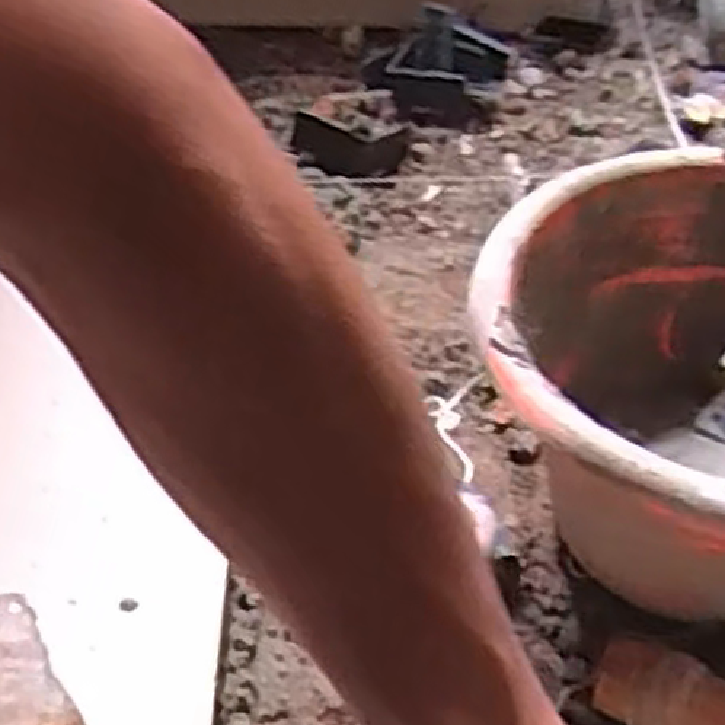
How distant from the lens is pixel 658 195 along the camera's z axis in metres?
0.594

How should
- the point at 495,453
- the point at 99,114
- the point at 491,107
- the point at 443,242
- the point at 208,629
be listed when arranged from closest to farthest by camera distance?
the point at 99,114
the point at 208,629
the point at 495,453
the point at 443,242
the point at 491,107

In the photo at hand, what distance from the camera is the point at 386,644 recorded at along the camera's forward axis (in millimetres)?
312

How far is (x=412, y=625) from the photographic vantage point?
12.03 inches

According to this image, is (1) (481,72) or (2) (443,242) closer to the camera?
(2) (443,242)

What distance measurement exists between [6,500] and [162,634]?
0.423 ft

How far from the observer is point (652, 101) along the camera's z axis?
3.030 feet

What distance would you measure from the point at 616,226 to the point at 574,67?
403 millimetres

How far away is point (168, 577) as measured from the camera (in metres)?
0.591

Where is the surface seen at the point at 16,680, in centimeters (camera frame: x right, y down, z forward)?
(-16.3, 15.0, 51.9)

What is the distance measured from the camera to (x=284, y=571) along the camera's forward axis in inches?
12.29

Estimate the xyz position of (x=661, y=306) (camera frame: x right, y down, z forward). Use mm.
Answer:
(178, -33, 657)

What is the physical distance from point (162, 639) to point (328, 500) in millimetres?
300

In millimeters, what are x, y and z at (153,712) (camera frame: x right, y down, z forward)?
(-101, 168, 525)

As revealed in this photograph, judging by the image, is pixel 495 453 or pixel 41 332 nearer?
pixel 41 332

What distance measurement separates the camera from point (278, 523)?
30.2cm

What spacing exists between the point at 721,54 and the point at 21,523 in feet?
2.225

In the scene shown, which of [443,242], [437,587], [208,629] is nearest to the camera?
[437,587]

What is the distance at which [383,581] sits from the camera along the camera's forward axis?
0.987 feet

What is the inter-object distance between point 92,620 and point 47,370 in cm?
14.2

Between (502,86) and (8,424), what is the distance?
1.703ft

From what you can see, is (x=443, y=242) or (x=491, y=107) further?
(x=491, y=107)

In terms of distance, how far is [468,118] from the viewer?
0.929 metres
